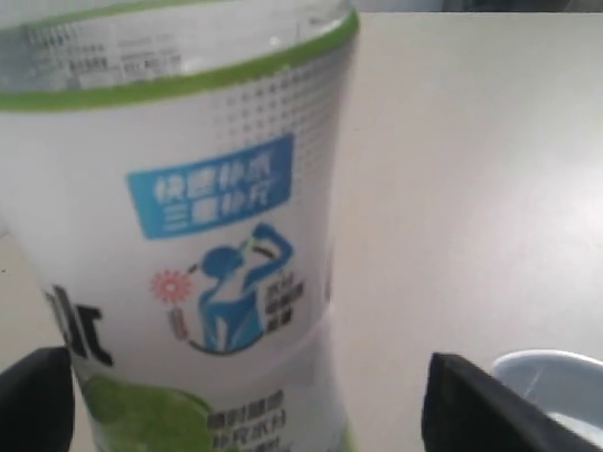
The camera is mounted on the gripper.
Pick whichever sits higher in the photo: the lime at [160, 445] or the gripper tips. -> the gripper tips
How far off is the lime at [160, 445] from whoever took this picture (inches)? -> approximately 4.3 inches
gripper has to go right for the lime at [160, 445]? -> no
